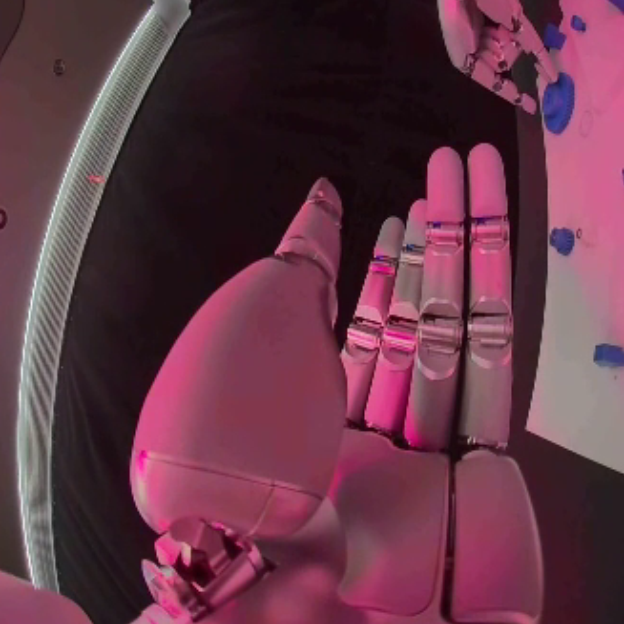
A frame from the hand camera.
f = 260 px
Of the two, pixel (x=457, y=107) and pixel (x=126, y=332), which one is farther back?
pixel (x=126, y=332)
I'd like the distance from the camera to pixel (x=107, y=247).
89.2 centimeters
Camera distance of pixel (x=151, y=153)?
87.8 centimeters
What is the depth value of pixel (x=294, y=60)?
71.3 centimeters
What depth would a depth sensor at the camera report for pixel (x=113, y=39)?
76.6 centimeters
the camera and pixel (x=237, y=184) less than 200 centimeters apart? Return a boolean.
true
